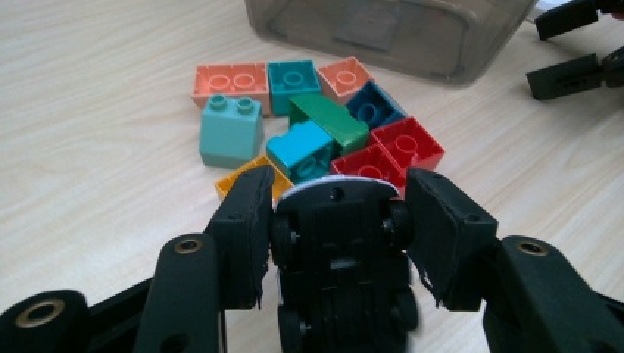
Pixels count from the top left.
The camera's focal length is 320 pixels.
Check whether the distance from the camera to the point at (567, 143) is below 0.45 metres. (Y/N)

Y.

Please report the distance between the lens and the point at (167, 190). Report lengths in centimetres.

The point at (167, 190) sits about 18.6 centimetres away.

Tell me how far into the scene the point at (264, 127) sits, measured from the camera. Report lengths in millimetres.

I'd say 217 millimetres.

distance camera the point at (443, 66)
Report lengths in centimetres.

I'd estimate 23.6 centimetres.

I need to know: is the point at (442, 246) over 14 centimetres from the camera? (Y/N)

N.

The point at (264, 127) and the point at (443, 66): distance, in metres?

Looks like 0.140 metres.

